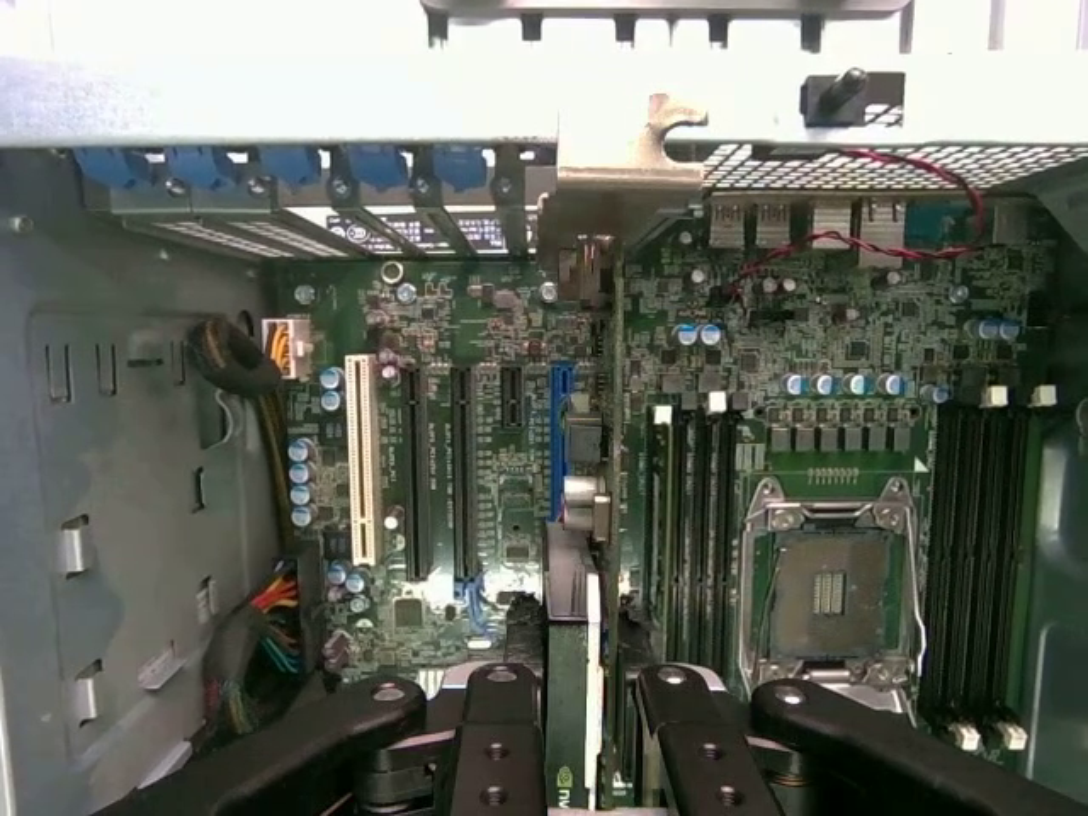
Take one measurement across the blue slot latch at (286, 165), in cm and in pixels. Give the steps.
True size ≈ 1.3 cm
Edges: (262, 165), (320, 165)
Size in the image = 320 - 262 = 58 px
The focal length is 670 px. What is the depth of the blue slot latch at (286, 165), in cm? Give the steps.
Depth = focal length · true size / size in the image = 670 · 1.3 / 58 = 15.0 cm
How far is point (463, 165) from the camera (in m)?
0.153
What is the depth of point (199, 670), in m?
0.220
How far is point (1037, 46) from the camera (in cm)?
28.4
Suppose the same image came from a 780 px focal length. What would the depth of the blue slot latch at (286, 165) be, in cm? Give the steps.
Depth = focal length · true size / size in the image = 780 · 1.3 / 58 = 17.5 cm
